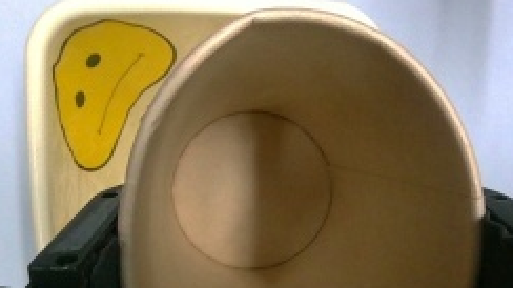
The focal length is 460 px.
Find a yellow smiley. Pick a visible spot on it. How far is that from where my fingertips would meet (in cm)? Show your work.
Where the fingertips would meet: at (295, 223), depth: about 11.2 cm
Yellow smiley: at (116, 55), depth: about 22.4 cm
Forward = object depth - fingertip depth = 22.4 - 11.2 = 11.2 cm
Right of the fingertips: about -7.8 cm
Down from the fingertips: about -7.6 cm
Total distance = sqrt(forward^2 + right^2 + down^2) = sqrt(11.2^2 + (-7.8)^2 + (-7.6)^2) = 15.6 cm
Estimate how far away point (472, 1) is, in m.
0.344
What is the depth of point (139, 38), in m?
0.215
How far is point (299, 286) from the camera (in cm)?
13.2
